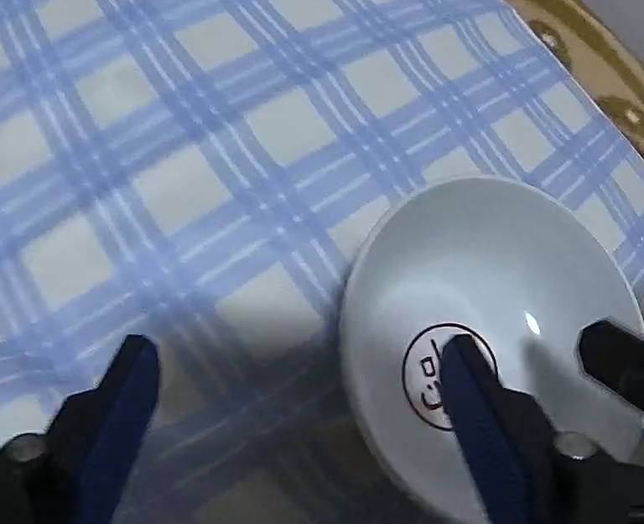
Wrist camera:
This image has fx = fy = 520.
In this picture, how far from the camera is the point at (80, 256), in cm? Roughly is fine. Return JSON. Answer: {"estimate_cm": 17}
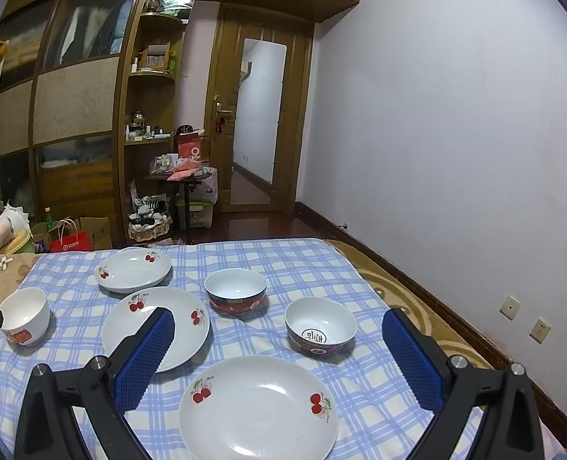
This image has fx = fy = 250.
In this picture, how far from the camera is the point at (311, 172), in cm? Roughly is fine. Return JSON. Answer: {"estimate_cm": 224}
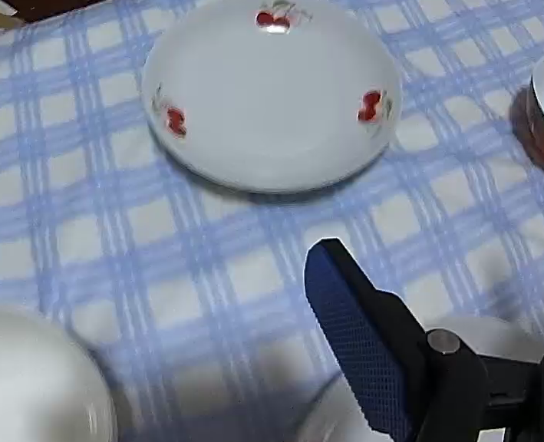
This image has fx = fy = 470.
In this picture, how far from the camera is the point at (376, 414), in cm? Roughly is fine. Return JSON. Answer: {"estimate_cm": 8}
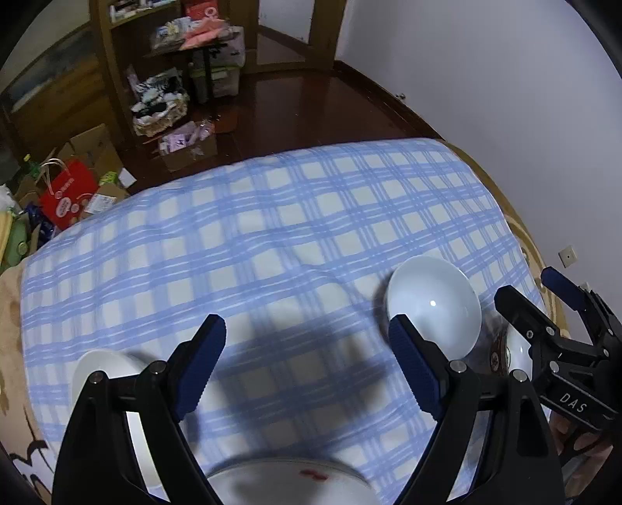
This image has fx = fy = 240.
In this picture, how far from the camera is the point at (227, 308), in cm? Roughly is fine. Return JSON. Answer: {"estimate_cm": 22}
